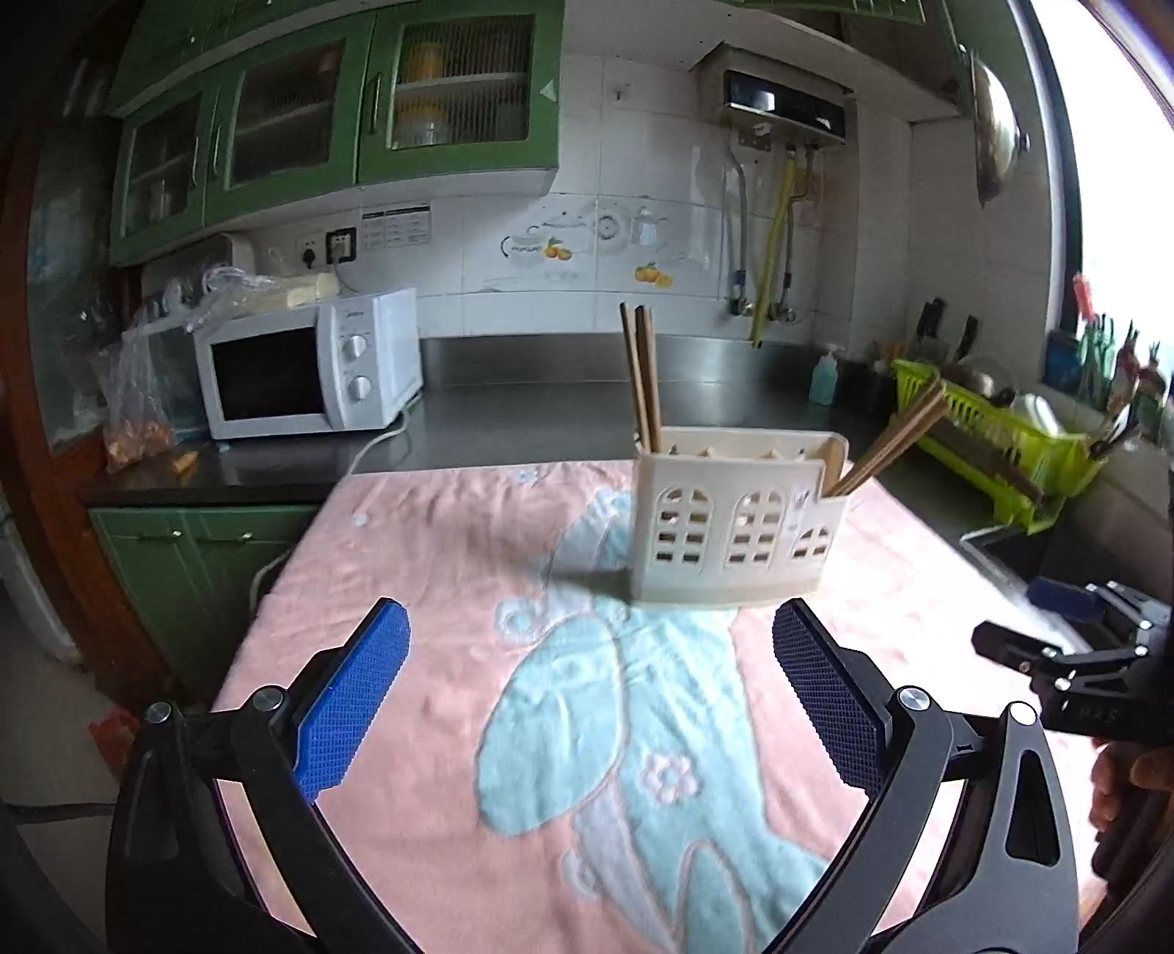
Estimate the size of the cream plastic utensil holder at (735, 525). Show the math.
Physical size ≈ 15.5 cm
Opposite edges: (736, 605), (742, 430)
Size in pixels = √((742 - 736)² + (605 - 430)²) = 175 px
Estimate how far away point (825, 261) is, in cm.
105.8
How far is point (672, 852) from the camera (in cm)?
18.9
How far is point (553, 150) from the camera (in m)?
0.635
